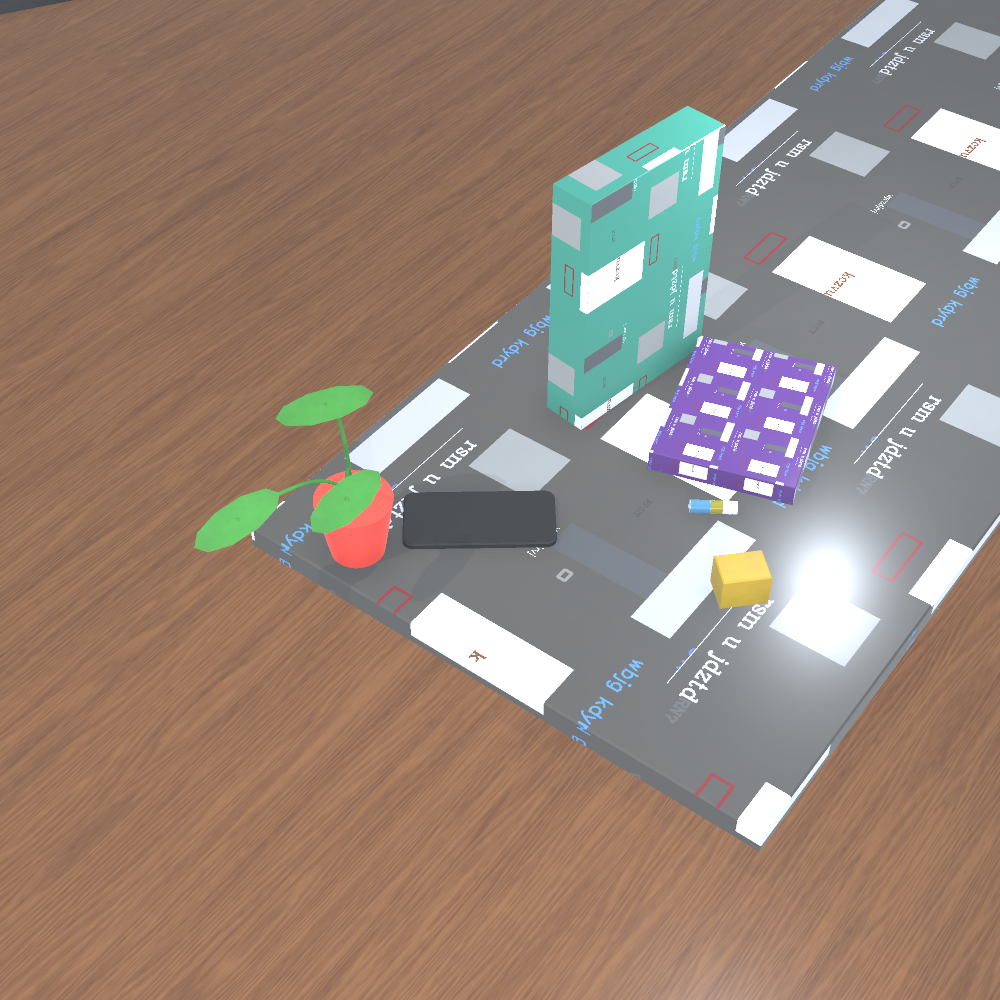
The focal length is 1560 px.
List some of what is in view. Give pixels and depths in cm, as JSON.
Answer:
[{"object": "block", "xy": [741, 579], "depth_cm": 152.4}, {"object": "box", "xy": [743, 419], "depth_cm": 170.4}]

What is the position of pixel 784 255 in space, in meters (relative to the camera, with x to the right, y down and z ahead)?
(0.355, -0.305, 1.952)

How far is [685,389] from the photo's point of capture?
5.702ft

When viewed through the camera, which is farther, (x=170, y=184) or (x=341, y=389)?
(x=170, y=184)

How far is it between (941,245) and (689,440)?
0.520 m

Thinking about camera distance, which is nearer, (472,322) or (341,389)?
(341,389)

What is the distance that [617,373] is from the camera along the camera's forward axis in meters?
1.722

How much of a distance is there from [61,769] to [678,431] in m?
1.150

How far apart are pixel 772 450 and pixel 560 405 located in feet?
0.783

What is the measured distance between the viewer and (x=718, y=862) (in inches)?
86.77

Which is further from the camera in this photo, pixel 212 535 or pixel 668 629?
pixel 668 629

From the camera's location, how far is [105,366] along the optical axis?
2.950 meters

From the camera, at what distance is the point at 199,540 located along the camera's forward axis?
143.2 centimetres

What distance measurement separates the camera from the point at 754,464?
5.429 ft

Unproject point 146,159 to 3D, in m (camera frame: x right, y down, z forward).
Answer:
(-0.776, -0.748, 3.434)

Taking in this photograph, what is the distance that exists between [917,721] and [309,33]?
2.335 m

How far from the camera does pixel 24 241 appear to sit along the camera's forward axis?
10.581 feet

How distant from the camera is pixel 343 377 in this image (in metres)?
2.927
